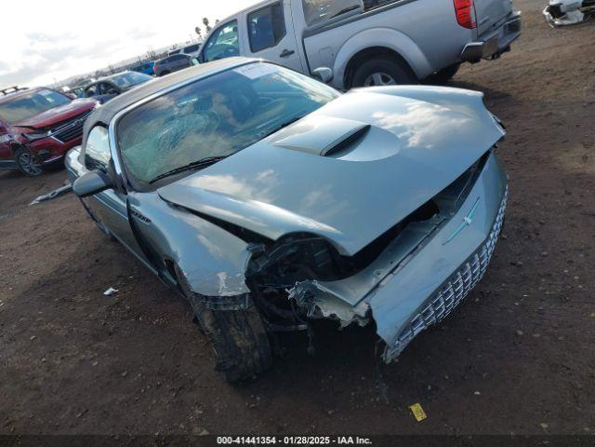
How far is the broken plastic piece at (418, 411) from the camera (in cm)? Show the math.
Edges: (413, 404), (422, 420)
Real size ≈ 9.0 cm
Size in pixels = √((422 − 413)² + (420 − 404)²) = 18 px
Focal length ≈ 440 px
Distance from the camera = focal length × real size / size in pixels = 440 × 9.0 / 18 = 220.0 cm
